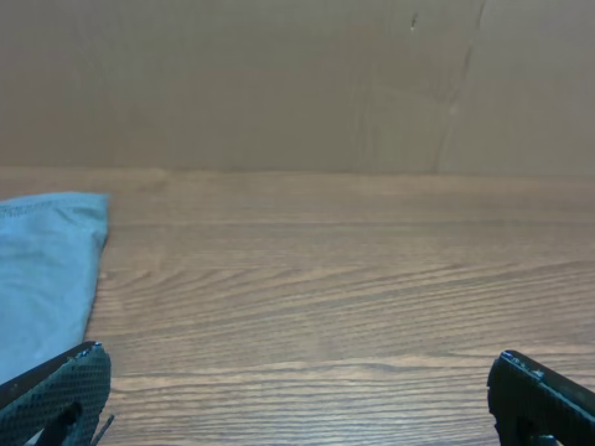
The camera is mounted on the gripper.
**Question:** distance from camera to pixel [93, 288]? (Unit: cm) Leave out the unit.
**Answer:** 34.6

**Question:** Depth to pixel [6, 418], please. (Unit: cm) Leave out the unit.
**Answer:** 6.4

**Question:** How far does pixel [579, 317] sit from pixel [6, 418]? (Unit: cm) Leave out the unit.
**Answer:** 45.7

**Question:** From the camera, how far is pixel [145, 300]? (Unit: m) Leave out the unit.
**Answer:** 0.352

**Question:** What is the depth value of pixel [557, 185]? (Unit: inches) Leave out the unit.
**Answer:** 27.0

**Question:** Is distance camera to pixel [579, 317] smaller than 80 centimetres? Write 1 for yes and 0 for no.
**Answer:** 1

